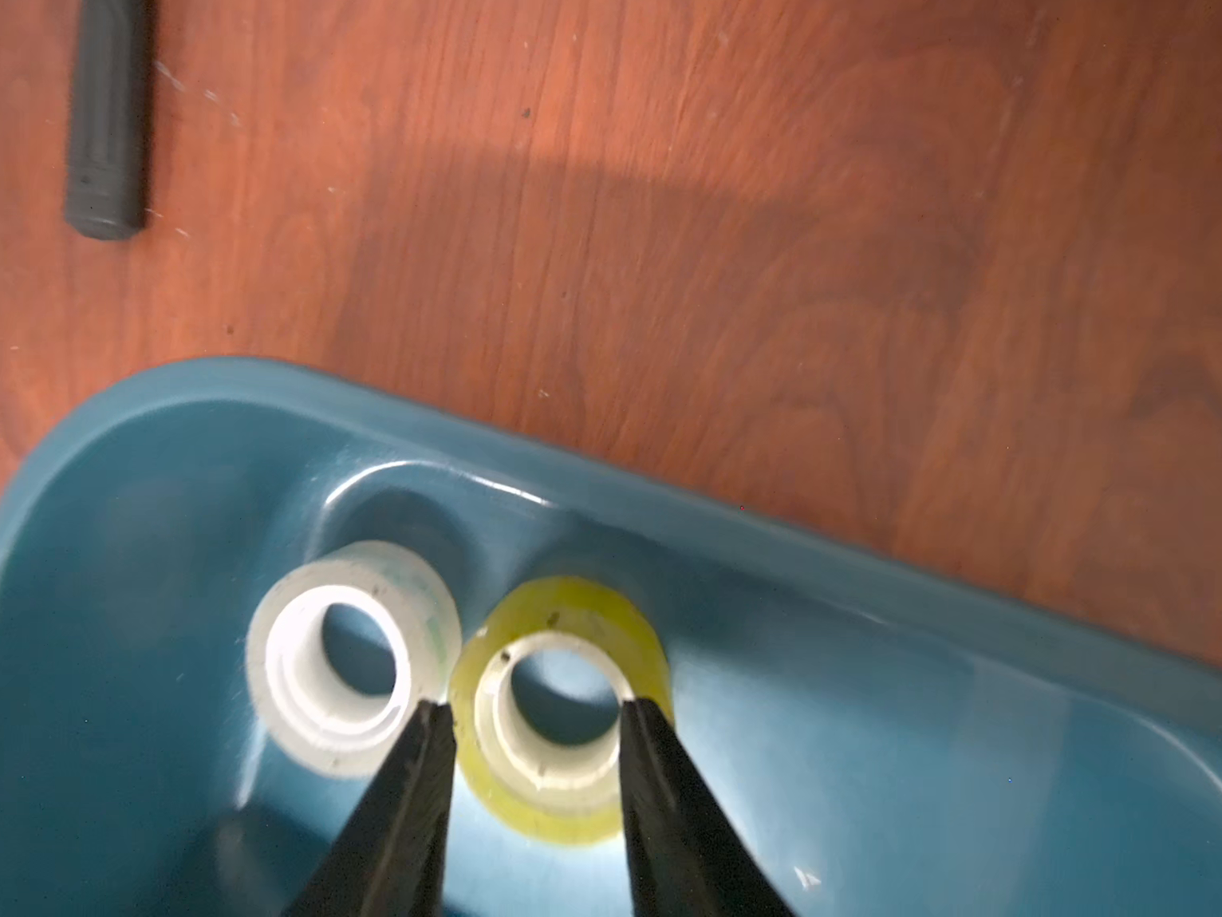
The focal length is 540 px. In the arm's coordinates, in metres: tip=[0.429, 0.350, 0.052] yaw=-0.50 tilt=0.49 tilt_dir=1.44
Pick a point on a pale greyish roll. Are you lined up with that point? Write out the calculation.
Pale greyish roll: pixel (339, 648)
Spot straight below the gripper: (572, 673)
Offset right in the image ≈ -0.061 m
Offset up in the image ≈ -0.001 m
Image right, in the arm's axes = (cos(yaw), sin(yaw)) = (cos(-0.50), sin(-0.50)) = (0.878, -0.479)
Image up, in the arm's axes = (-sin(yaw), cos(yaw)) = (0.479, 0.878)
Move = offset right × image right + offset up × image up = -0.061 × (0.878, -0.479) + (-0.001) × (0.479, 0.878) = (-0.054, 0.028) m
New position = tip + move = (0.429, 0.350) + (-0.054, 0.028) = (0.375, 0.378) m
Distance to move = √((-0.054)² + 0.028²) = 0.061 m
Lined up (within 0.02 m)? 0.061 ≥ 0.02, so no
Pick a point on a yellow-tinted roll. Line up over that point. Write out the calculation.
Yellow-tinted roll: pixel (562, 614)
Spot straight below the gripper: (572, 673)
Offset right in the image ≈ -0.001 m
Offset up in the image ≈ 0.017 m
Image right, in the arm's axes = (cos(yaw), sin(yaw)) = (cos(-0.50), sin(-0.50)) = (0.878, -0.479)
Image up, in the arm's axes = (-sin(yaw), cos(yaw)) = (0.479, 0.878)
Move = offset right × image right + offset up × image up = -0.001 × (0.878, -0.479) + 0.017 × (0.479, 0.878) = (0.007, 0.015) m
New position = tip + move = (0.429, 0.350) + (0.007, 0.015) = (0.436, 0.365) m
Distance to move = √(0.007² + 0.015²) = 0.017 m
Already lined up (within 0.02 m)? 0.017 < 0.02, so yes
